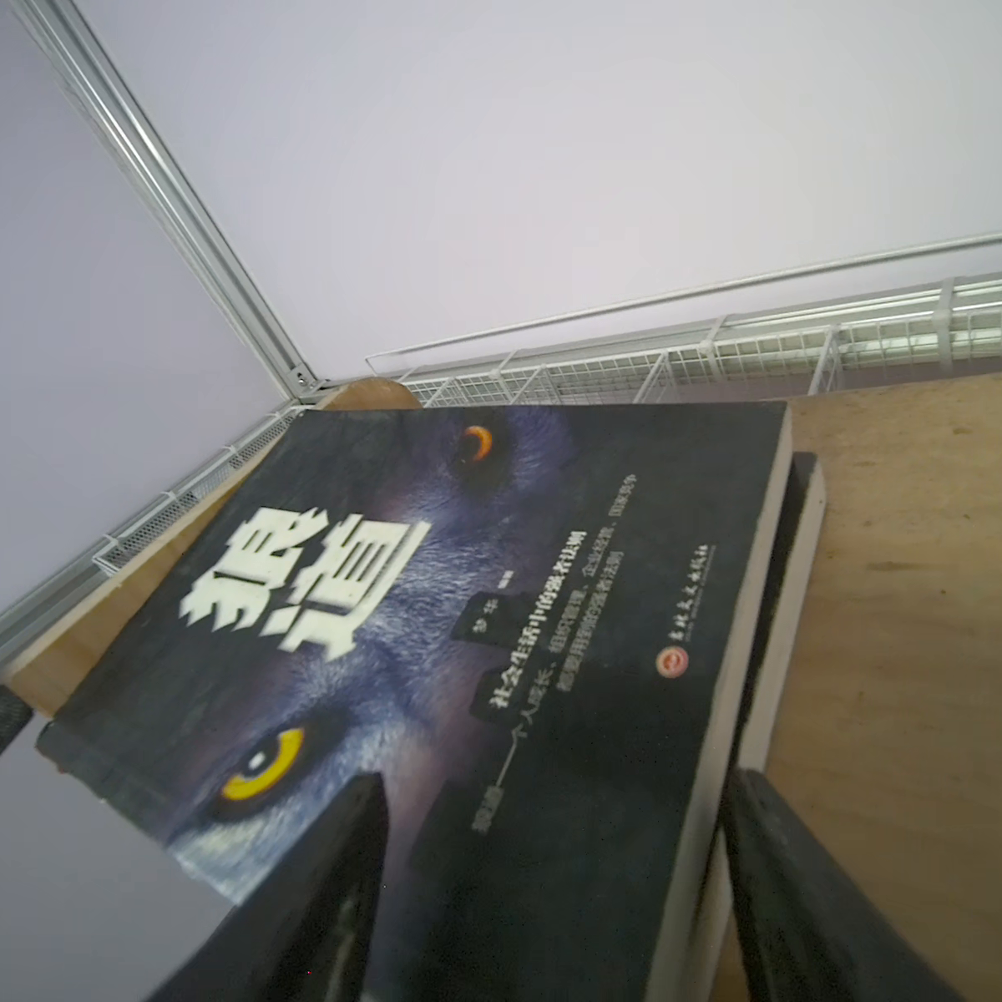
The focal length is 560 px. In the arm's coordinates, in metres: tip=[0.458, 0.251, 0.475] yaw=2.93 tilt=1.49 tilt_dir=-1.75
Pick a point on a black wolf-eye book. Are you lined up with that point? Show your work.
Black wolf-eye book: pixel (458, 607)
Where the gripper would land if it went straight down: (565, 831)
Offset right in the image ~ -0.023 m
Offset up in the image ~ 0.051 m
Image right, in the arm's axes = (cos(yaw), sin(yaw)) = (cos(2.93), sin(2.93)) = (-0.978, 0.210)
Image up, in the arm's axes = (-sin(yaw), cos(yaw)) = (-0.210, -0.978)
Move = offset right * image right + offset up * image up = -0.023 * (-0.978, 0.210) + 0.051 * (-0.210, -0.978) = (0.012, -0.055) m
Goal = tip + move = (0.458, 0.251) + (0.012, -0.055) = (0.470, 0.196) m
Length of the move = sqrt(0.012**2 + (-0.055)**2) = 0.056 m
Lined up (within 0.02 m)? 0.056 >= 0.02, so no
